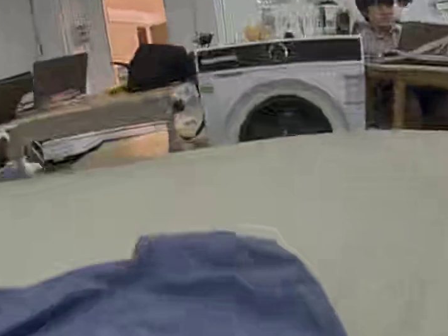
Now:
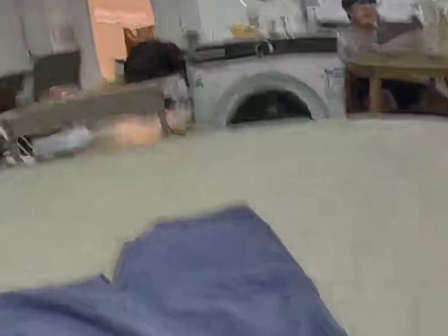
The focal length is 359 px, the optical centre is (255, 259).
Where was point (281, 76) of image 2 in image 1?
[296, 81]
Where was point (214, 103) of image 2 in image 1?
[226, 110]
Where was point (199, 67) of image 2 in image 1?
[210, 73]
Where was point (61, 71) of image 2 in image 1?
[68, 76]
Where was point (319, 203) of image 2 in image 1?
[343, 260]
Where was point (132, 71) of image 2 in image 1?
[138, 77]
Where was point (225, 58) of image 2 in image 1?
[238, 62]
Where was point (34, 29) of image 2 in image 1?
[46, 30]
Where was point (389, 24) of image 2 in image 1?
[405, 24]
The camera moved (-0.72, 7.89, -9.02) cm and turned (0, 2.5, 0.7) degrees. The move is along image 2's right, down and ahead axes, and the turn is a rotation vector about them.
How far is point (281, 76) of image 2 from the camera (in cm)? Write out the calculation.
In image 1: (296, 81)
Lens distortion: too large to triangulate
Estimated depth ≈ 123.8 cm
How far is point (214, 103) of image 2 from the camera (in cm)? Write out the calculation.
In image 1: (226, 110)
Lens distortion: too large to triangulate
Estimated depth ≈ 131.2 cm
